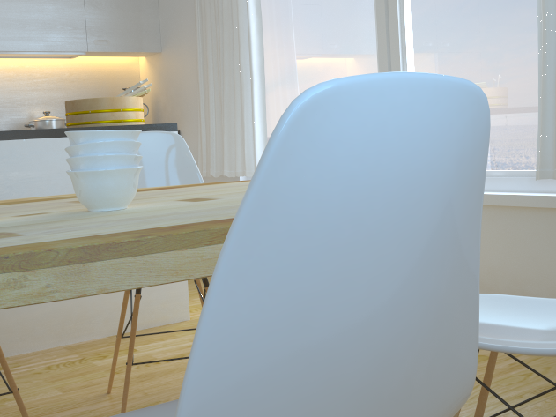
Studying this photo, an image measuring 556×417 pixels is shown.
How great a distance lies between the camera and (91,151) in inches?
57.7

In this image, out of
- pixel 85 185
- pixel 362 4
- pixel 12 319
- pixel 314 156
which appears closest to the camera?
pixel 314 156

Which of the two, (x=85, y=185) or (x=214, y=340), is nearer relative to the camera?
(x=214, y=340)

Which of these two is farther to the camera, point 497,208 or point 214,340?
point 497,208

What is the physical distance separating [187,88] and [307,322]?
500 cm

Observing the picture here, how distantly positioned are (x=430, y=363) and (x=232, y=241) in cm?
31

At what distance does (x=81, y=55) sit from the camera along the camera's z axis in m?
5.57

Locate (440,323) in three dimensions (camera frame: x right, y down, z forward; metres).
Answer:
(0.17, 0.12, 0.85)

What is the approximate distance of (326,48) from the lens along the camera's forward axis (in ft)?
14.6

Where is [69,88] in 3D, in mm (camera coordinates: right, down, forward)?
(-1585, -910, 5809)

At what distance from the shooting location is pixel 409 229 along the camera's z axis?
0.77m

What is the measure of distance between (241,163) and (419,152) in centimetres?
417

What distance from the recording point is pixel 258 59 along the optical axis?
477 centimetres

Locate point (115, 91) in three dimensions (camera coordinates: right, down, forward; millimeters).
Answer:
(-1274, -921, 6037)

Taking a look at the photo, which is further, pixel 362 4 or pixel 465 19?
pixel 362 4

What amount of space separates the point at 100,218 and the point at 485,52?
2664 millimetres

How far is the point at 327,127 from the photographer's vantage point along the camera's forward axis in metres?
0.68

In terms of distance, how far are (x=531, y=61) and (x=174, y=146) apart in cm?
164

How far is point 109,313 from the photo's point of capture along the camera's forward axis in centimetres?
351

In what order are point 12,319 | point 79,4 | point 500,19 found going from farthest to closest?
1. point 79,4
2. point 500,19
3. point 12,319

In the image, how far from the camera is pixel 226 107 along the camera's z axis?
496 cm

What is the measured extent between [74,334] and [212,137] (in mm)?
2085

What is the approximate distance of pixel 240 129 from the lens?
4887 millimetres
